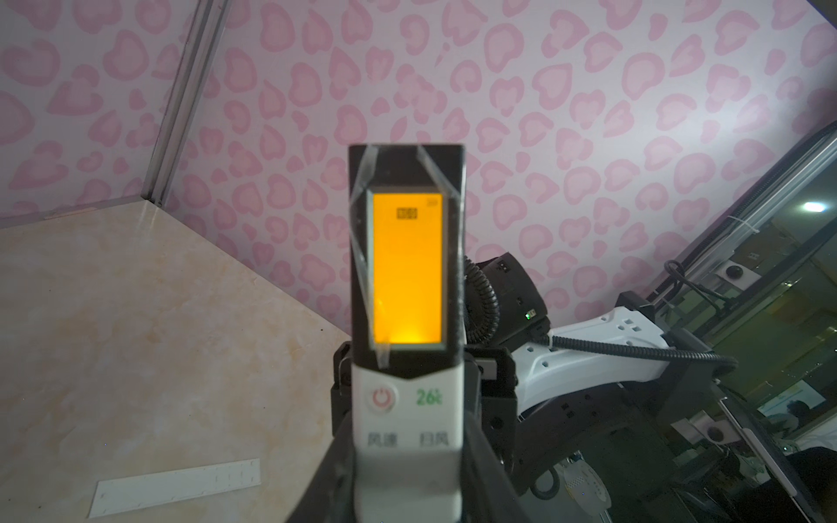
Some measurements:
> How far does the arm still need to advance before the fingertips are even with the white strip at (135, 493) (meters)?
0.106
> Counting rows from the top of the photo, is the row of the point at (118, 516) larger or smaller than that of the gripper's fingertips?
Larger
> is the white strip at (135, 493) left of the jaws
Yes
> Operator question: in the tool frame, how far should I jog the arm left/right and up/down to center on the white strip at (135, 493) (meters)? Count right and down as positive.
-0.271, 0.239
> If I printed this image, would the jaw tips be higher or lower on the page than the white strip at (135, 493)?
Higher
